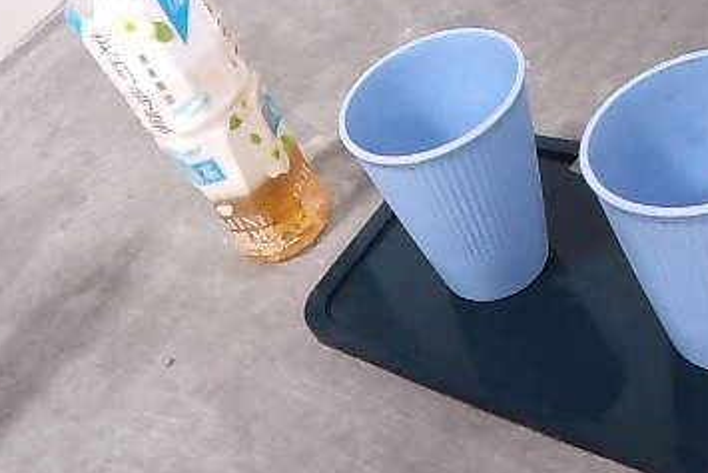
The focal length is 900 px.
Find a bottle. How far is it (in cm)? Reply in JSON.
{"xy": [140, 12], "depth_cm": 40.0}
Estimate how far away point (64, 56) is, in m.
0.819
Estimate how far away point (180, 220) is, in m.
0.595
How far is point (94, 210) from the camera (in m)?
0.643
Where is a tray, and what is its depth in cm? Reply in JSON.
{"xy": [571, 356], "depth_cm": 40.7}
